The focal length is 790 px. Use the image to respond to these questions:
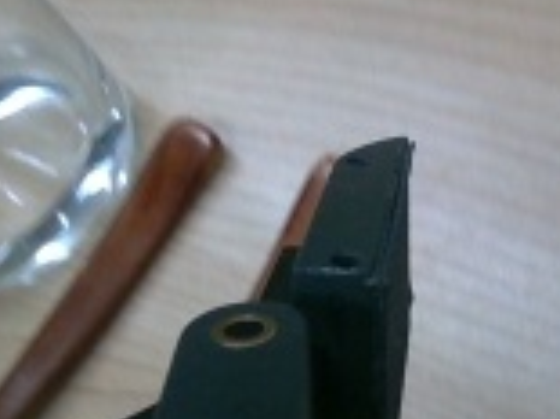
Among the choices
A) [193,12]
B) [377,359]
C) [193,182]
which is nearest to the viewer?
[377,359]

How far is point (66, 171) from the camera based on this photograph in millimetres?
192

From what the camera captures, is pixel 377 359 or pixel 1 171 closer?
pixel 377 359

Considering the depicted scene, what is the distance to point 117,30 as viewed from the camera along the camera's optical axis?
0.219 meters

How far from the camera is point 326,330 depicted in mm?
75

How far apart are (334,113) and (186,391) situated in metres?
0.124

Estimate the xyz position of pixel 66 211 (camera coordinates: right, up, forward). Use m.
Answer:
(-0.047, 0.000, 0.193)

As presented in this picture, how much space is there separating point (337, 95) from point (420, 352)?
0.064 meters

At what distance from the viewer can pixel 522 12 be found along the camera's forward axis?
0.175 meters

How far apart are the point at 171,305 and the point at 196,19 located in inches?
2.99

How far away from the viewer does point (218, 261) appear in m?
0.180

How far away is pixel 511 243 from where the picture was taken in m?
0.155

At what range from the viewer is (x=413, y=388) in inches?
6.02

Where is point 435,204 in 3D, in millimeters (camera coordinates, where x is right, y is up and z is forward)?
(33, 1, 165)

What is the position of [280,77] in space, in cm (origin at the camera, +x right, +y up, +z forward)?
(0.0, 3.2, 19.3)

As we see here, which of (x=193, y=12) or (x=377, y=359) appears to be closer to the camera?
(x=377, y=359)

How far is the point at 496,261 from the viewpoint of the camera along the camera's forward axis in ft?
0.509

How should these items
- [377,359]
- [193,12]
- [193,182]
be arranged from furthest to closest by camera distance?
[193,12], [193,182], [377,359]

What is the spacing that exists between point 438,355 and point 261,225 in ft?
0.164

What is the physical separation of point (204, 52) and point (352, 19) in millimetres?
39

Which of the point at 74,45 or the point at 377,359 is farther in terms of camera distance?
the point at 74,45

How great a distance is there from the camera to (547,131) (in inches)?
6.35

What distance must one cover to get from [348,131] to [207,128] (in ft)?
0.106
